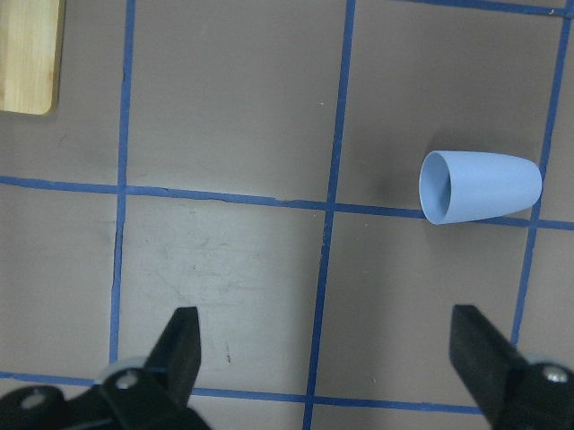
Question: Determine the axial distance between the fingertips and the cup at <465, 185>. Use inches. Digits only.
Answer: 10.2

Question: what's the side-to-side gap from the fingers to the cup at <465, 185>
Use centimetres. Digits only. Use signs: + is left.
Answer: -14.8

